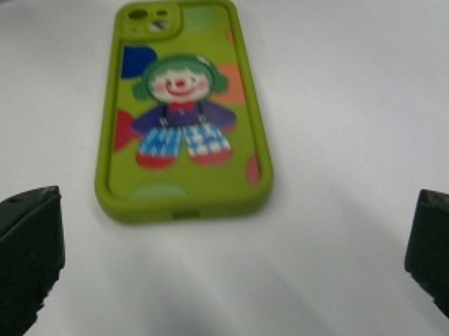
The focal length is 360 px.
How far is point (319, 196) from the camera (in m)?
0.15
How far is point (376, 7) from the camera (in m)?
0.23
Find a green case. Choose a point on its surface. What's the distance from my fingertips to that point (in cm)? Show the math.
Where the fingertips would meet: at (227, 192), depth ≈ 11.2 cm
Green case: at (183, 168), depth ≈ 15.1 cm
Ahead = object depth - fingertip depth = 15.1 - 11.2 = 3.9 cm
Right of the fingertips ≈ -1.5 cm
Down from the fingertips ≈ -0.8 cm
Distance = sqrt(ahead^2 + right^2 + down^2) = sqrt(3.9^2 + (-1.5)^2 + (-0.8)^2) = 4.3 cm
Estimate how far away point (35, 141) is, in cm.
17.9
